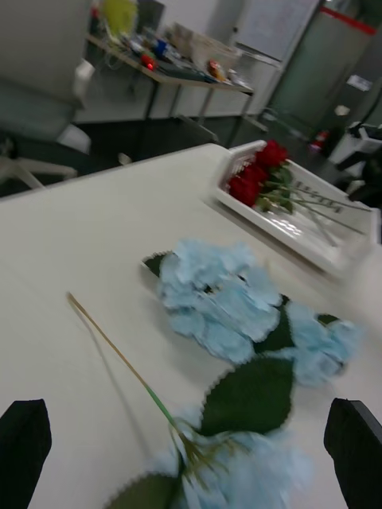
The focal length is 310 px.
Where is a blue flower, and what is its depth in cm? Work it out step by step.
Location: (224, 303)
Endpoints: (168, 254), (267, 334)
Apparent size = √((267 - 168)² + (334 - 254)²) = 127 px
Actual size ≈ 16.7 cm
Distance from the camera = focal length · actual size / apparent size = 310 · 16.7 / 127 = 40.8 cm
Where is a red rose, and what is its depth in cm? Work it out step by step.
Location: (272, 154)
Endpoints: (261, 167), (281, 146)
Apparent size = √((281 - 261)² + (167 - 146)²) = 29 px
Actual size ≈ 6.8 cm
Distance from the camera = focal length · actual size / apparent size = 310 · 6.8 / 29 = 72.7 cm
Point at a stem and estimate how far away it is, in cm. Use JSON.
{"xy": [72, 301], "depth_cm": 38.6}
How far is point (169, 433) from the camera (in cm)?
31.2
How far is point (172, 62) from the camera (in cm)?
221.9
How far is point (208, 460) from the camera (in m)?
0.25
